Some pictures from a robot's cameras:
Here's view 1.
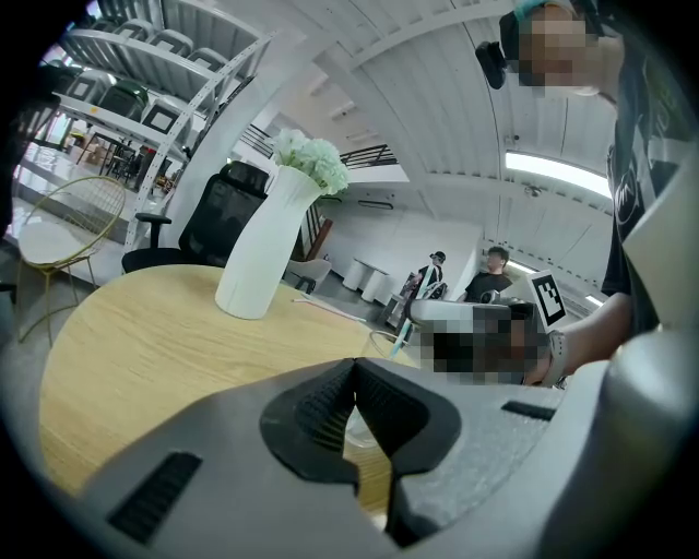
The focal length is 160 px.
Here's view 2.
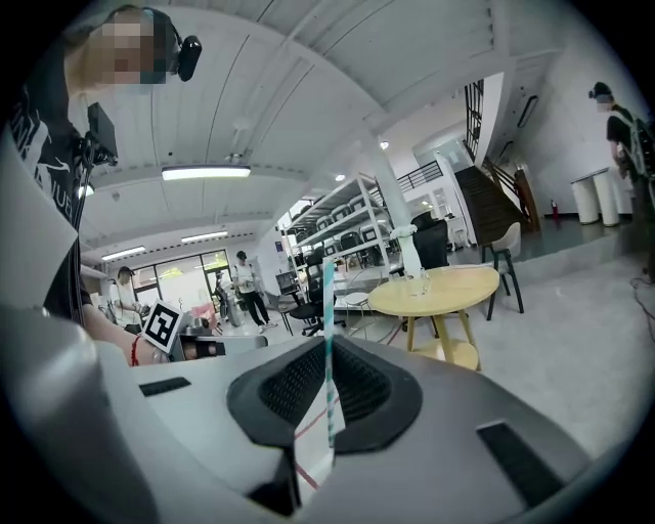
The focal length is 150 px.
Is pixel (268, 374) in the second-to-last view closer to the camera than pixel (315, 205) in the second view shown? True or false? True
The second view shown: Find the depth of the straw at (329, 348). 9.8 centimetres
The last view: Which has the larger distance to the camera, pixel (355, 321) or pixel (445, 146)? Pixel (445, 146)
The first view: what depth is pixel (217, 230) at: 84.7 centimetres
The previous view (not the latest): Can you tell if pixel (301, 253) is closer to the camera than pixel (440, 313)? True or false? False
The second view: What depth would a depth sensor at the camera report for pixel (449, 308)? 36.6 centimetres
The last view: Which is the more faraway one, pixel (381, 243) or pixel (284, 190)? Pixel (284, 190)
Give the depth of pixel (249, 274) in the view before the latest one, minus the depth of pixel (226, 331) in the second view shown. -325.6 centimetres
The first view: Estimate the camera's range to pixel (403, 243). 369.7 centimetres
